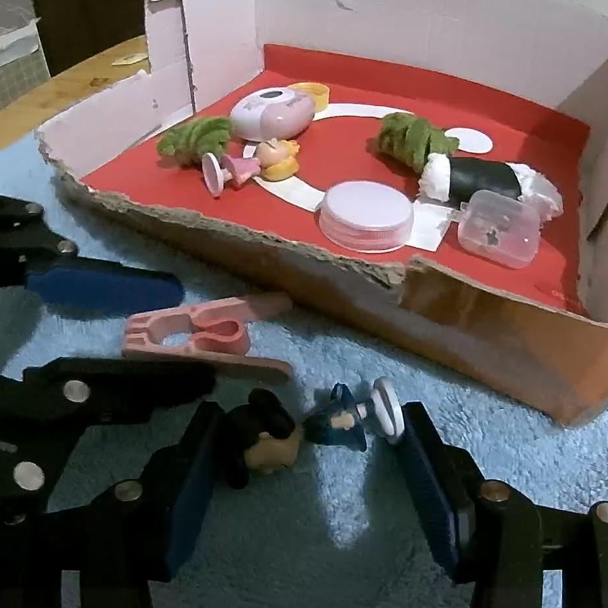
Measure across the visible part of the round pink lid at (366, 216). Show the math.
Real span ≈ 3.8 cm
Endpoints: (320, 207), (412, 225)
Span in pixels = √((412 - 320)² + (225 - 207)²) = 94 px
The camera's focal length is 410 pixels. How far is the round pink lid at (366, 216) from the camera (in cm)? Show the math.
Distance = focal length × real span / span in pixels = 410 × 3.8 / 94 = 16.6 cm
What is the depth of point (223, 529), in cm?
10.2
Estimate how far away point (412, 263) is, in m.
0.09
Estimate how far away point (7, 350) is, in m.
0.14
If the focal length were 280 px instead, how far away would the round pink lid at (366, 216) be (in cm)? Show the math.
Distance = focal length × real span / span in pixels = 280 × 3.8 / 94 = 11.3 cm
